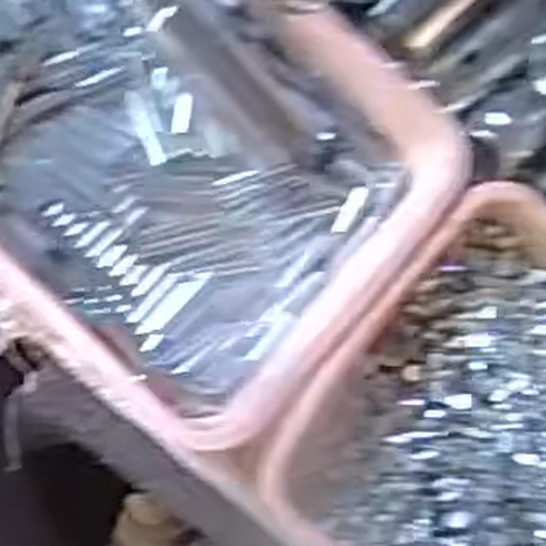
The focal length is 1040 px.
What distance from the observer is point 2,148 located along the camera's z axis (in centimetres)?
35.0

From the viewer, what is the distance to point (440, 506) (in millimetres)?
361

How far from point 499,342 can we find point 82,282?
0.477 ft

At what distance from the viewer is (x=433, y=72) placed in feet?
1.19

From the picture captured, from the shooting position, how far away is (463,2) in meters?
0.36

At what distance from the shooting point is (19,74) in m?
0.35

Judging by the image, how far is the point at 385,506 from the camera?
352 mm

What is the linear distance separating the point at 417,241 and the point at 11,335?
13.9 centimetres

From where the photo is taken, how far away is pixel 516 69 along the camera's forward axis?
1.189 ft

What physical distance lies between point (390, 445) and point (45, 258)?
132 millimetres

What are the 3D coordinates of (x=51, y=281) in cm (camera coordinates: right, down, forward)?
(-7.5, 0.3, 34.8)

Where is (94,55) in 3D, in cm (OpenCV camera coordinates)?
(-6.1, -7.4, 35.7)

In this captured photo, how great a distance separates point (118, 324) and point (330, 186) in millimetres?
90

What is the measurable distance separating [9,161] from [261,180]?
0.09m

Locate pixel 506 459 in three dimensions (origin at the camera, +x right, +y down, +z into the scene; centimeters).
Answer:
(8.0, 6.5, 36.9)

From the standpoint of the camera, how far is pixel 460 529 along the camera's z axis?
0.36 meters

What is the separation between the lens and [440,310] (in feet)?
1.20

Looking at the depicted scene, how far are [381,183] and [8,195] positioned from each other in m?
0.13
